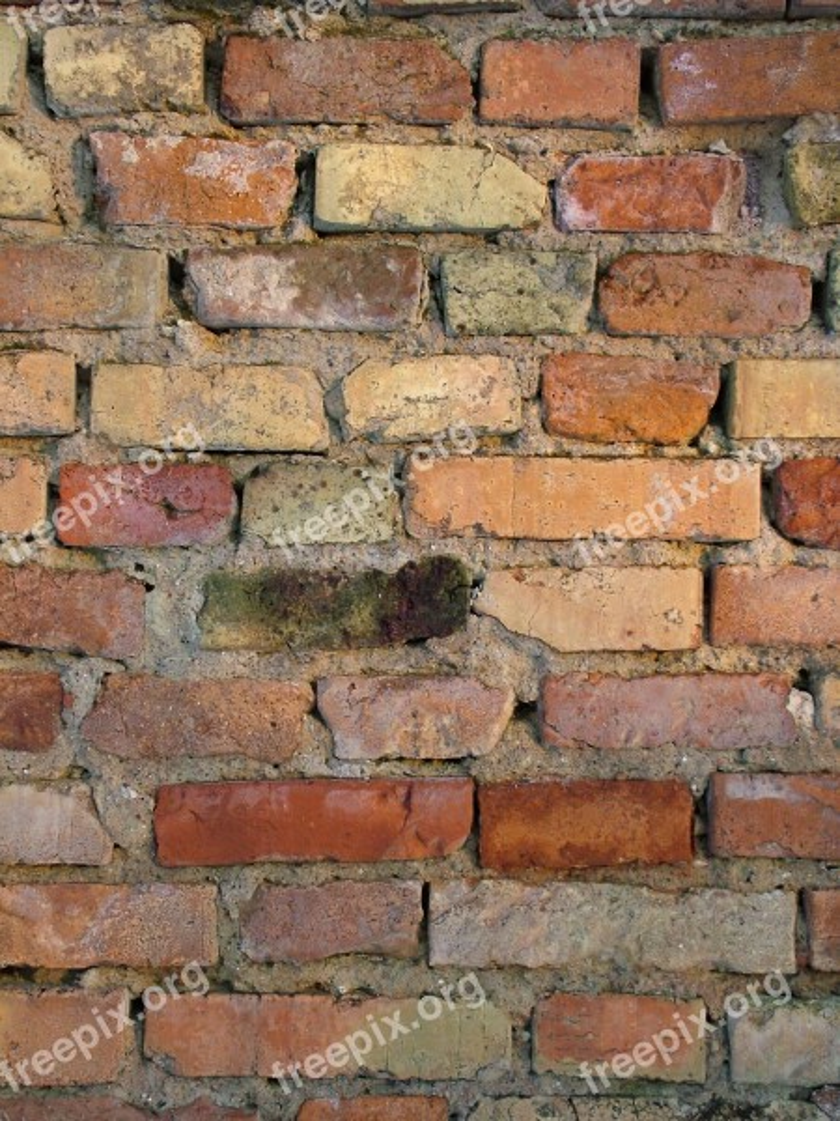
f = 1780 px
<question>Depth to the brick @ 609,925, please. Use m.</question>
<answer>About 1.246 meters.</answer>
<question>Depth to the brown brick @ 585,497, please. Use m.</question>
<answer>About 1.243 meters.</answer>
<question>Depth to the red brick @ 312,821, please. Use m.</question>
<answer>About 1.245 meters.</answer>
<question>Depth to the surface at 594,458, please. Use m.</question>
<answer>About 1.247 meters.</answer>
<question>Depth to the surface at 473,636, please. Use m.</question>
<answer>About 1.251 meters.</answer>
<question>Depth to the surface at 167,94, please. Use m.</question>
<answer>About 1.238 meters.</answer>
